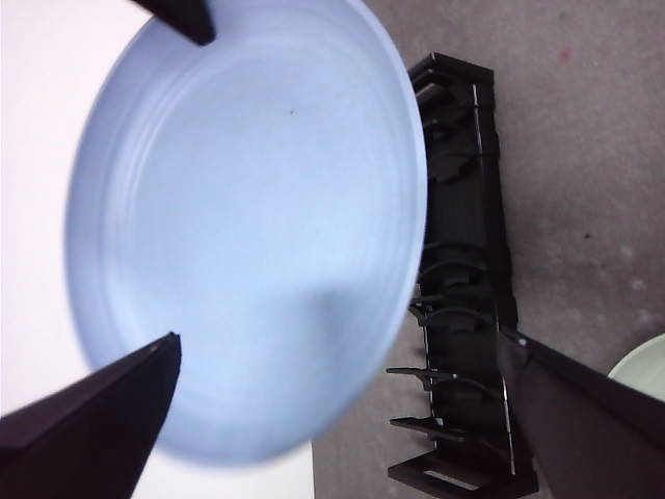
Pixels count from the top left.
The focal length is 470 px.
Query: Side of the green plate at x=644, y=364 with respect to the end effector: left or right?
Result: right
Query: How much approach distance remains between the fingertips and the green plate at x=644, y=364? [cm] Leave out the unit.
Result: 16.4
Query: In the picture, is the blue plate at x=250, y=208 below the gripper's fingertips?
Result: no
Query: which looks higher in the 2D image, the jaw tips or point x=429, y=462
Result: the jaw tips
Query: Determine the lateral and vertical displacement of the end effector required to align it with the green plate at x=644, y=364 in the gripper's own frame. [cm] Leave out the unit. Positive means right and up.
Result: 21.0, -11.7
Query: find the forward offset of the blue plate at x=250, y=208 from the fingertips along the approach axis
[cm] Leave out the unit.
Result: 10.4
